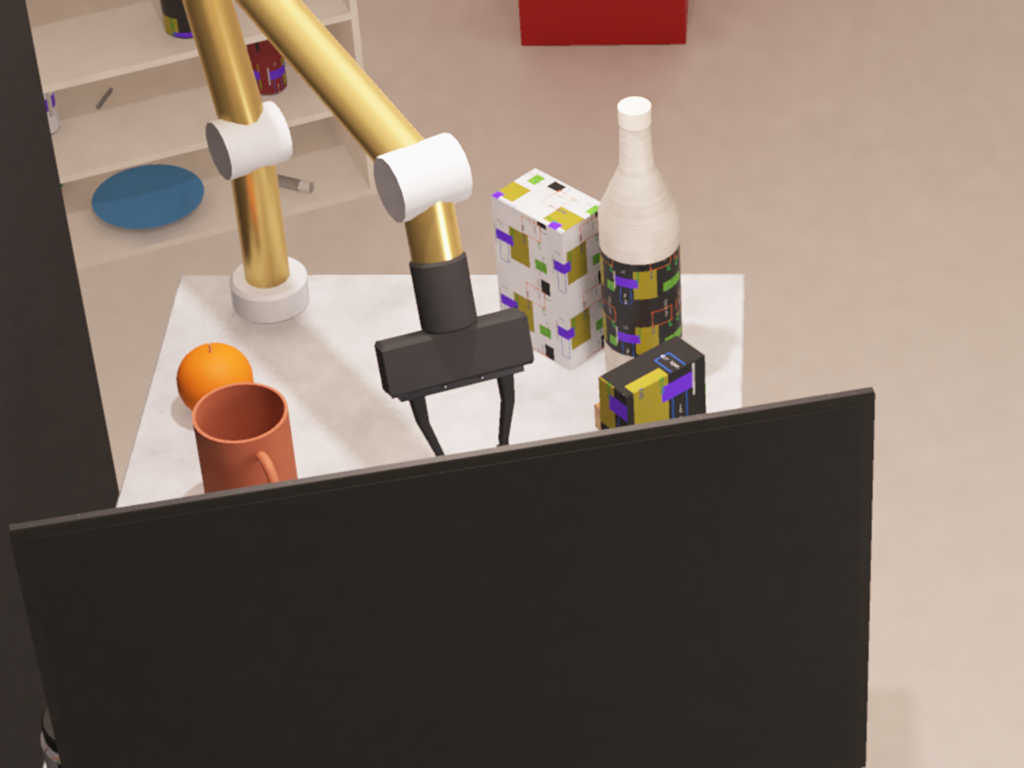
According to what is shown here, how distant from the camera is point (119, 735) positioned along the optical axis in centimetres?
206.6

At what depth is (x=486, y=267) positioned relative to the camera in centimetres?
424.7

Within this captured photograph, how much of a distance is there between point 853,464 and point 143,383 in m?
2.185

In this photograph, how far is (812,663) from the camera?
214.7 centimetres

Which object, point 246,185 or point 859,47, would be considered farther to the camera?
point 859,47

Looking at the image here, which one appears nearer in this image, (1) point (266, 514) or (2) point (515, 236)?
(1) point (266, 514)

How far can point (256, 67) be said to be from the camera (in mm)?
4307

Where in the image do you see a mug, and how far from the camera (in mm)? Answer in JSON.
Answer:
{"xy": [243, 437], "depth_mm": 2671}

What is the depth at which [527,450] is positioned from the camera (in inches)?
77.62

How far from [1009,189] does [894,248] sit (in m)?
0.232

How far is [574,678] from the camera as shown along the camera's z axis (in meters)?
2.112

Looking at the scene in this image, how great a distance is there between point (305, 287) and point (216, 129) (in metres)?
0.210

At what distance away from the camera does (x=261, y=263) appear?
284.8 centimetres

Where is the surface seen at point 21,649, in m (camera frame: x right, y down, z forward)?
(-0.474, 0.256, 2.762)

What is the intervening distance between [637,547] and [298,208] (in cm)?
240.5

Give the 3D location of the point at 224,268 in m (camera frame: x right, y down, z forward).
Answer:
(-0.431, -0.173, 4.285)

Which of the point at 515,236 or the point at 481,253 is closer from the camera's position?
the point at 515,236

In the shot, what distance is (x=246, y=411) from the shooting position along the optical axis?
2.652 metres
